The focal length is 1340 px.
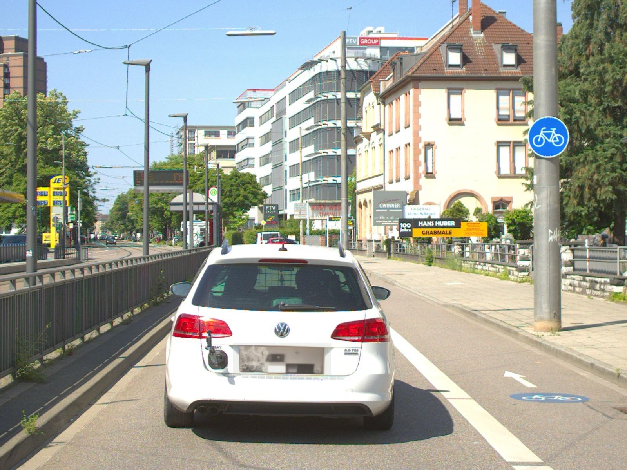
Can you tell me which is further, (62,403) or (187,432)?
(62,403)

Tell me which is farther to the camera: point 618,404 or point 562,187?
point 562,187

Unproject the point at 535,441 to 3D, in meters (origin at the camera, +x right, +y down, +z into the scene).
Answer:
(1.73, 1.60, 10.49)

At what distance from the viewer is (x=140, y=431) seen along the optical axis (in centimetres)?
1076

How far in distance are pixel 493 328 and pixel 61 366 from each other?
35.4 ft

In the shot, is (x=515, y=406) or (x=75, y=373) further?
(x=75, y=373)

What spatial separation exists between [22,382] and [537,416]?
4719 millimetres

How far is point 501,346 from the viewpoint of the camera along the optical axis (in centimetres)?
1931

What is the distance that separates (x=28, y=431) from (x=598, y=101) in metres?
38.7

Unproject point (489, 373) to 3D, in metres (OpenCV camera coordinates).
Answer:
(2.04, 1.60, 15.60)

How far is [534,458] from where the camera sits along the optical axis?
385 inches

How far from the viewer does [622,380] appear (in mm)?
14415

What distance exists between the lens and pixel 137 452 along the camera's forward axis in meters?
9.48

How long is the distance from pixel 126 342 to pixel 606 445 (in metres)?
8.64

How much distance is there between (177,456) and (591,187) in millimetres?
36286

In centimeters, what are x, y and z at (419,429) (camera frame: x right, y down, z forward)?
(87, 159, 1102)

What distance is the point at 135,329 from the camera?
66.4ft

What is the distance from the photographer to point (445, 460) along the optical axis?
942 centimetres

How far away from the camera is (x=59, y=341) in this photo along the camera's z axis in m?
14.3

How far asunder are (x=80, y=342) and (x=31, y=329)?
283 cm

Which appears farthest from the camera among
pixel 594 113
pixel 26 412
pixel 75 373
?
pixel 594 113

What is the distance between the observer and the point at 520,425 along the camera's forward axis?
448 inches

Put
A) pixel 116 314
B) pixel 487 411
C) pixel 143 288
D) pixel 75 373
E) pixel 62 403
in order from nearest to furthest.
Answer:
1. pixel 62 403
2. pixel 487 411
3. pixel 75 373
4. pixel 116 314
5. pixel 143 288
